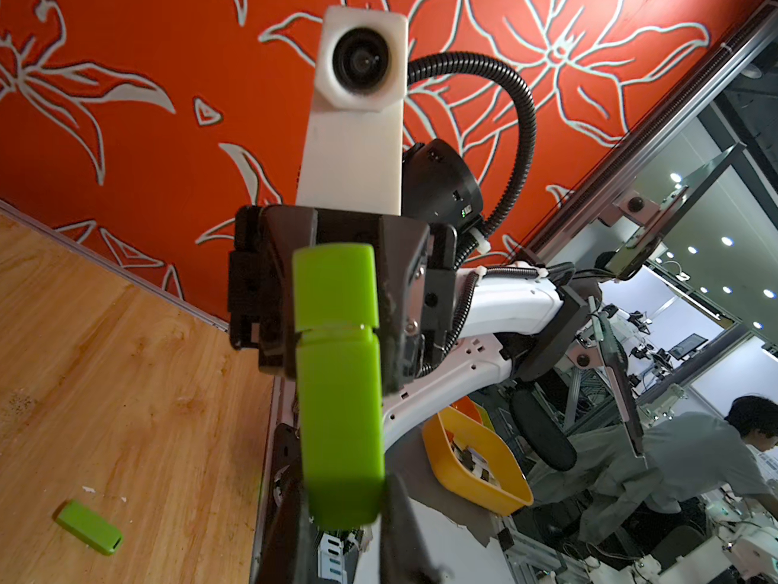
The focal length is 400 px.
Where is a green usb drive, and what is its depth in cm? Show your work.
Position in the image: (79, 520)
Opposite edges: (62, 508), (118, 547)
Apparent size = √((118 − 62)² + (547 − 508)²) = 68 px
Actual size ≈ 5.9 cm
Distance from the camera = focal length × actual size / apparent size = 400 × 5.9 / 68 = 34.7 cm
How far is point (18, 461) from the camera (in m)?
0.361
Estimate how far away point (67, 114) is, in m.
0.575
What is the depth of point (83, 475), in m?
0.386
